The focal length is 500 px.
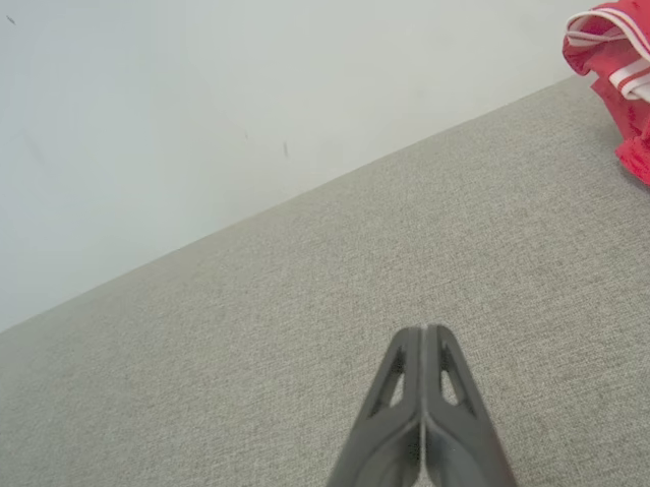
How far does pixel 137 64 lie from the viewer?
656mm

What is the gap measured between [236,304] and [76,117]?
0.447 meters

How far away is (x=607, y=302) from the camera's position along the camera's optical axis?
0.191m

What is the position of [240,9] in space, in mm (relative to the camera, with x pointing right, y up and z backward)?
(-85, 249, -619)

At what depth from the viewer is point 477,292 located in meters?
0.235

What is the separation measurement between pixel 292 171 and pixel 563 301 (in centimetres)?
52.4

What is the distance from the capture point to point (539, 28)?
1.928 feet

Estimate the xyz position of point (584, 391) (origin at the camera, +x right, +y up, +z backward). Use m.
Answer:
(0.095, -0.054, -0.166)

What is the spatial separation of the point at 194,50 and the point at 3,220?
1.141 feet

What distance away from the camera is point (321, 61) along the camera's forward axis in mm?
632

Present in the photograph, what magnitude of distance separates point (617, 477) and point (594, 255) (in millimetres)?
110

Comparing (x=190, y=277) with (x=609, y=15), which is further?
(x=190, y=277)

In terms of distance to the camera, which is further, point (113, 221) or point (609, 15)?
point (113, 221)

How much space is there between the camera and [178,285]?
43.4 centimetres

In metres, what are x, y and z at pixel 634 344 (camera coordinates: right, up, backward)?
(0.117, -0.037, -0.170)

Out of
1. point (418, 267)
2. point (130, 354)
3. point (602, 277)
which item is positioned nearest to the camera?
point (602, 277)

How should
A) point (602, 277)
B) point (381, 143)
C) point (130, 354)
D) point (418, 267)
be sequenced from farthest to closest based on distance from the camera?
point (381, 143)
point (130, 354)
point (418, 267)
point (602, 277)

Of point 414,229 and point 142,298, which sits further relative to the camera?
point 142,298

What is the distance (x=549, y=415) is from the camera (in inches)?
6.56

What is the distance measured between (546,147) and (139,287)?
1.164 feet

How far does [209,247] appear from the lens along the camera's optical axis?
492 millimetres

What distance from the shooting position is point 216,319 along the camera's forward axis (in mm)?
347

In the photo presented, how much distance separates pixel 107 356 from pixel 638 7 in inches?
15.38
